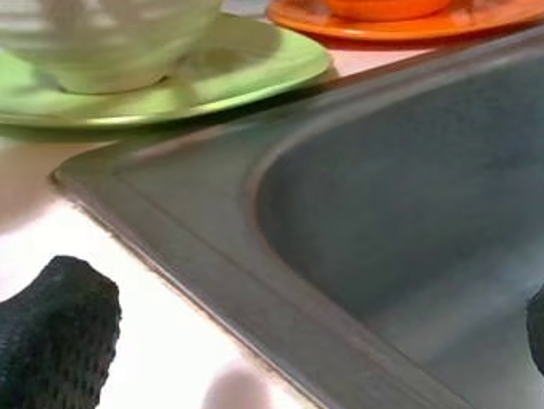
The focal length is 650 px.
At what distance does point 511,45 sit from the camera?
416 millimetres

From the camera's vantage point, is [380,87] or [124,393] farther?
[380,87]

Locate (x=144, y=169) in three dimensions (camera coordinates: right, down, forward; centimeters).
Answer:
(-5.5, -1.5, 28.1)

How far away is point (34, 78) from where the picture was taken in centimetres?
41.1

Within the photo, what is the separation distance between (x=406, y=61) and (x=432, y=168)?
0.066 meters

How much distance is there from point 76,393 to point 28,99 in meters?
0.331

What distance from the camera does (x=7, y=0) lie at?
323 millimetres

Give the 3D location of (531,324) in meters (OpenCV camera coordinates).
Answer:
(0.041, 0.019, 0.099)

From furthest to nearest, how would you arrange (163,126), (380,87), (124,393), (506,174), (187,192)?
1. (506,174)
2. (380,87)
3. (163,126)
4. (187,192)
5. (124,393)

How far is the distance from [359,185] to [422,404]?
0.212 meters

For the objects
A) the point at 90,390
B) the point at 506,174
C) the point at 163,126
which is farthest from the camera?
the point at 506,174

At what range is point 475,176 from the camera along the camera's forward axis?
1.356ft

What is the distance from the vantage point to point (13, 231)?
25.1cm

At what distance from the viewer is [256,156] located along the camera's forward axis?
29.4cm

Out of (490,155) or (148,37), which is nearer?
(148,37)

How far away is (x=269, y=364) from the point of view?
16.6 centimetres

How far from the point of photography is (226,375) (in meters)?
0.165

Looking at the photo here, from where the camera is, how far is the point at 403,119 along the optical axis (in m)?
0.364

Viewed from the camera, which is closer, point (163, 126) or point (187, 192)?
point (187, 192)

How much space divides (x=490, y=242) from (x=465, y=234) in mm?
26

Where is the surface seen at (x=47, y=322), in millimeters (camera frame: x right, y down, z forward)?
(-27, 14, 77)

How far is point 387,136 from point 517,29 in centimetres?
15.0

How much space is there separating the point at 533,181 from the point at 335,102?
17.6cm
